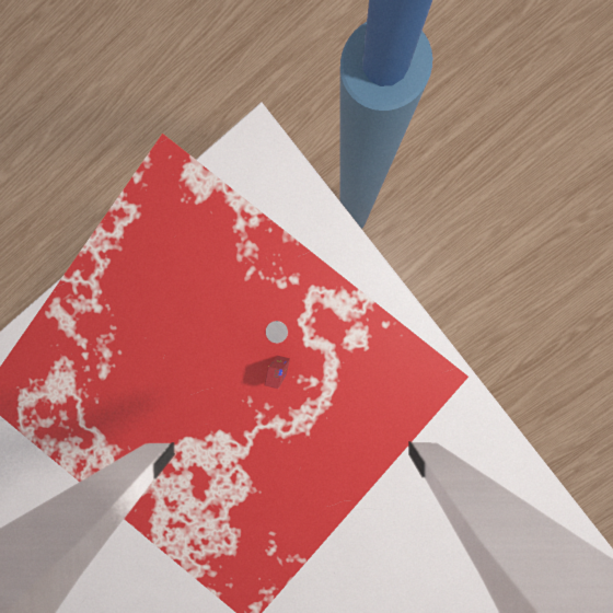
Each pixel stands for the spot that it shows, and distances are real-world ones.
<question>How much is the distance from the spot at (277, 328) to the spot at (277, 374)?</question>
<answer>6.6 centimetres</answer>
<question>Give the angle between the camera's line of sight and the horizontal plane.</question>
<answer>84°</answer>
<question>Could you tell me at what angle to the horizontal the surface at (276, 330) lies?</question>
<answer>0°</answer>
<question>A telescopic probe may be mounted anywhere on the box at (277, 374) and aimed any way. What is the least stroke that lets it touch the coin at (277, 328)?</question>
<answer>1.4 centimetres</answer>
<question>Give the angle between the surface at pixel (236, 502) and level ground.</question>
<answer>0°</answer>
